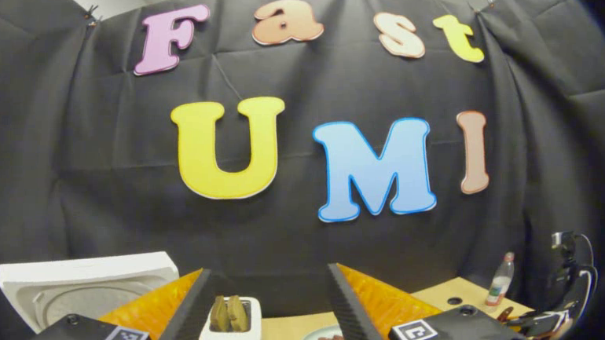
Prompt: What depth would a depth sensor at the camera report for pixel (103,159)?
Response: 65.1 cm.

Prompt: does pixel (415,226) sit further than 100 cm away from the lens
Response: No.

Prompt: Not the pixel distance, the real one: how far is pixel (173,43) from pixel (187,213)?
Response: 71.2 cm.

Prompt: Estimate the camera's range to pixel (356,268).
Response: 72.1 cm.

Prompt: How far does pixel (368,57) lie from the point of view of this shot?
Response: 73.5 cm.

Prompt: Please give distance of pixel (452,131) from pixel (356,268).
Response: 58.4 cm.

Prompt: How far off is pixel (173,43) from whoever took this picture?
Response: 73.8 cm.

